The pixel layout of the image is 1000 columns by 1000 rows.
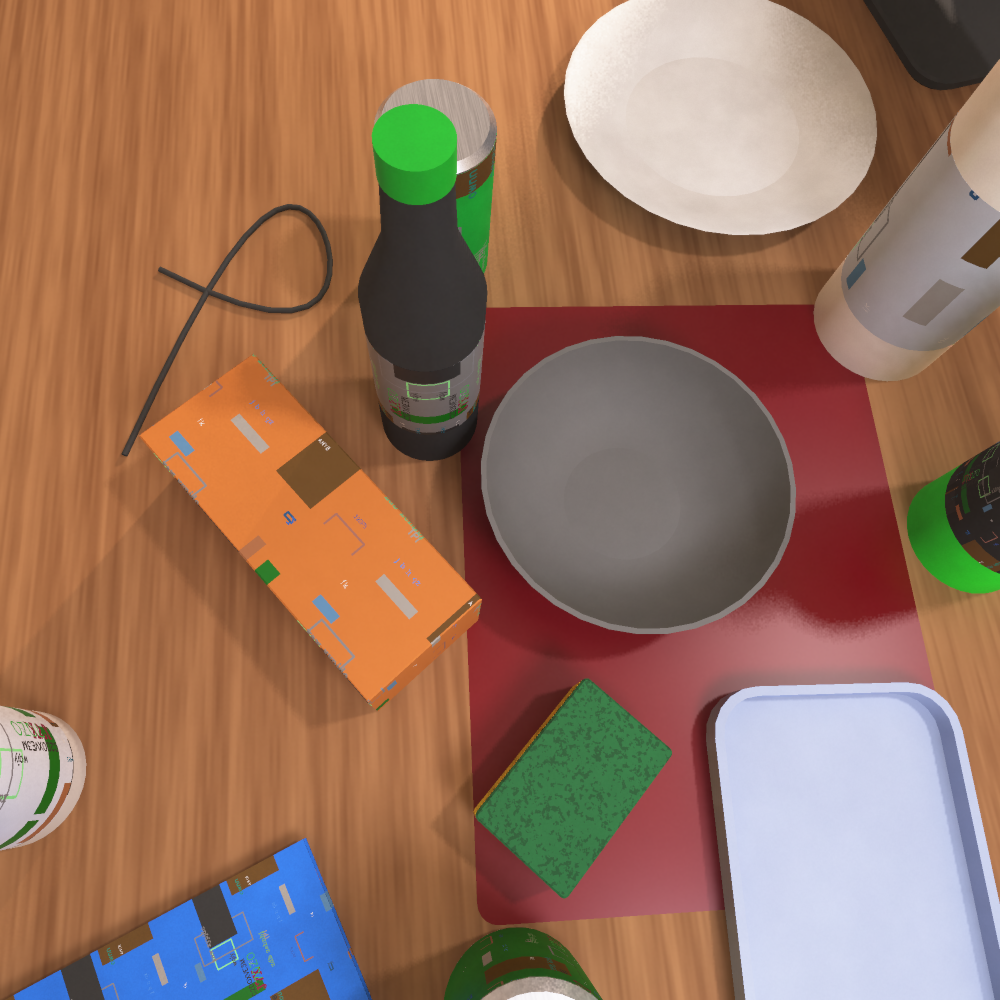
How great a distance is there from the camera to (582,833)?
0.38 m

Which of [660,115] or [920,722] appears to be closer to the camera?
[920,722]

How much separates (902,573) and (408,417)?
314mm

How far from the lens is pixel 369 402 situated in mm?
494

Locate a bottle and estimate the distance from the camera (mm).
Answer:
(422, 290), 329 mm

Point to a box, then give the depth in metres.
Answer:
(315, 529), 0.402 metres

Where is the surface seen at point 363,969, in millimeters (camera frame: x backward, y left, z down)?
(-392, 69, 236)

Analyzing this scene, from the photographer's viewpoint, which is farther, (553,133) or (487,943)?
(553,133)

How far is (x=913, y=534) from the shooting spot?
0.48m

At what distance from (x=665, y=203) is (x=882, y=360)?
0.586ft

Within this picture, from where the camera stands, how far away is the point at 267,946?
38.5 cm

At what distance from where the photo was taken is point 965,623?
0.47 metres

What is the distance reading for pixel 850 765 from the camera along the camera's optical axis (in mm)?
436

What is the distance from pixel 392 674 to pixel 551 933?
0.16 metres

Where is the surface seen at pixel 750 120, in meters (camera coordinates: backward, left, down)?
(-0.584, -0.187, -0.284)

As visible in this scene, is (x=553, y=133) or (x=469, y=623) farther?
(x=553, y=133)

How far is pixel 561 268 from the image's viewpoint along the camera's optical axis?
1.758 feet

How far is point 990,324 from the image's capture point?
0.54m

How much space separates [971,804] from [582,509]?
26.4 centimetres
